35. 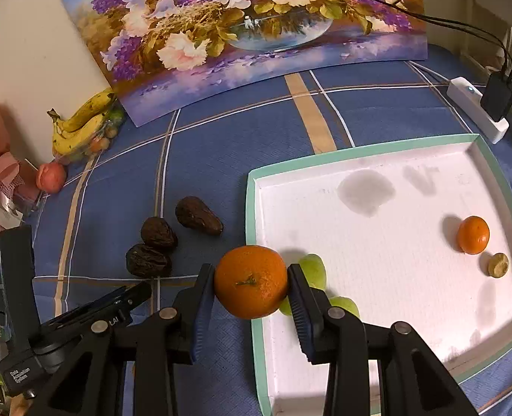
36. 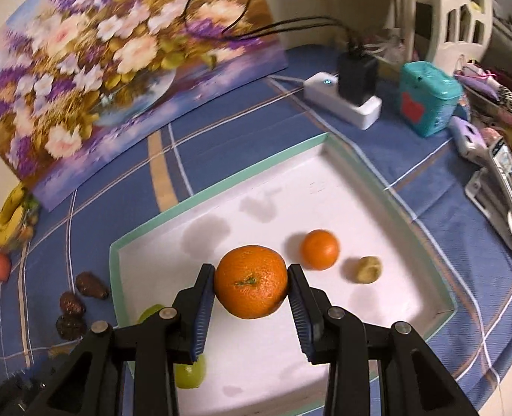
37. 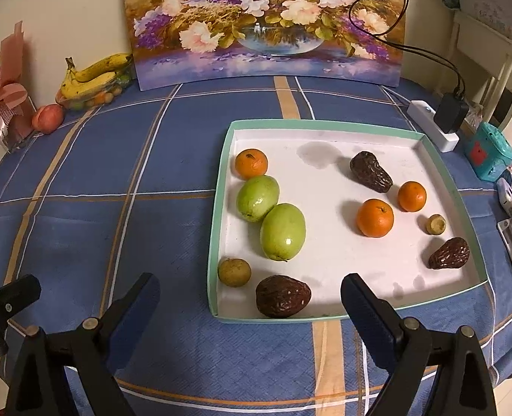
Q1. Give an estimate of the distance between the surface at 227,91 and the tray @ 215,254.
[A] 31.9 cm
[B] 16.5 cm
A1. [A]

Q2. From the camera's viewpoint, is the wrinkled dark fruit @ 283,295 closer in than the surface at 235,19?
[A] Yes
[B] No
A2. [A]

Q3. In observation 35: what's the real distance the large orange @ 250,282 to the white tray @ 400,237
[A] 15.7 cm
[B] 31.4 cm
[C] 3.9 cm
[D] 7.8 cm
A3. [A]

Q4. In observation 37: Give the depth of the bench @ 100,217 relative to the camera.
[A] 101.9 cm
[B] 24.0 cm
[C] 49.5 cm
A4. [B]

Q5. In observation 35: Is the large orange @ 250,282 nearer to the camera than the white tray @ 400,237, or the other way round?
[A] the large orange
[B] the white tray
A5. [A]

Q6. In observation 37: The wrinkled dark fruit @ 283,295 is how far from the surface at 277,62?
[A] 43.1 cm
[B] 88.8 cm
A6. [A]

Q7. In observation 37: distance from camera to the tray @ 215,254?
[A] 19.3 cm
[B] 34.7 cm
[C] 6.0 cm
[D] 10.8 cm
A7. [A]

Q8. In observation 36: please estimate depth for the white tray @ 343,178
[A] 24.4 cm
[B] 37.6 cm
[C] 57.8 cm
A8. [A]

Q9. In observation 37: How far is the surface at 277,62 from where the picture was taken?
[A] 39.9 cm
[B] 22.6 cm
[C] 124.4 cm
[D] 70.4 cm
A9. [A]

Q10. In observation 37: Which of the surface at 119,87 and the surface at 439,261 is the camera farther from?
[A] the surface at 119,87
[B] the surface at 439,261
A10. [A]

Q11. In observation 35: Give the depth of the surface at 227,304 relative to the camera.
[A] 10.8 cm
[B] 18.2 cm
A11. [A]

